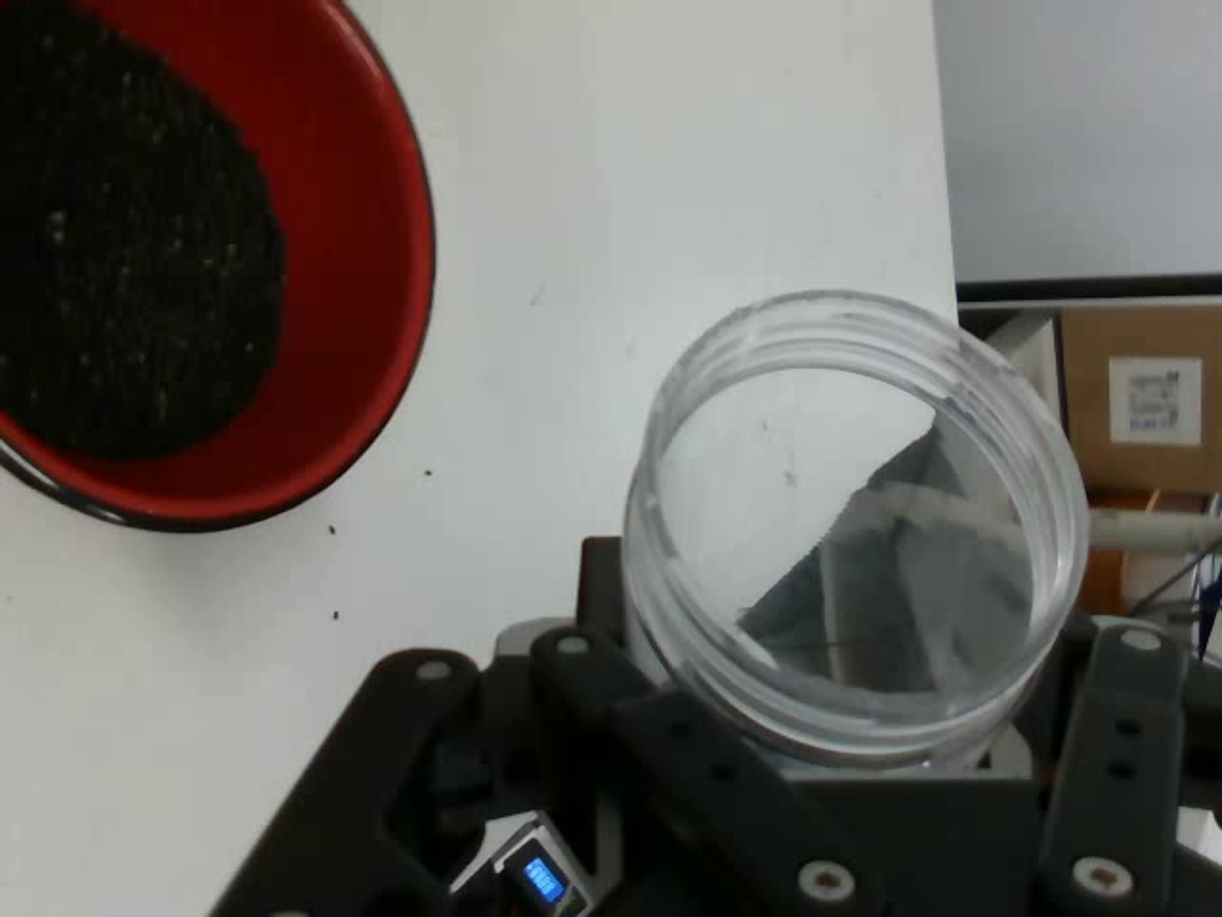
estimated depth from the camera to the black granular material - 0.297 m
